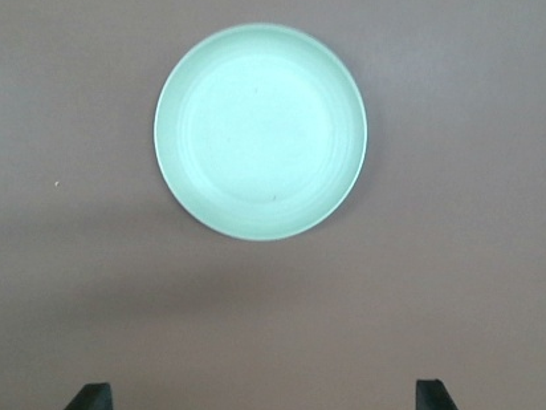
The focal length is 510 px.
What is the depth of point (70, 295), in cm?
58.4
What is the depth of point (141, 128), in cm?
56.2
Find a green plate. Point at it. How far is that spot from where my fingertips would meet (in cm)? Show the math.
Where the fingertips would meet: at (264, 392), depth ~ 16.4 cm
Green plate: at (259, 132), depth ~ 56.1 cm
Forward = object depth - fingertip depth = 56.1 - 16.4 = 39.7 cm
Right of the fingertips ~ -3.2 cm
Down from the fingertips ~ -13.9 cm
Distance = sqrt(forward**2 + right**2 + down**2) = sqrt(39.7**2 + (-3.2)**2 + (-13.9)**2) = 42.2 cm
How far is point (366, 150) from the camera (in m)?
0.570
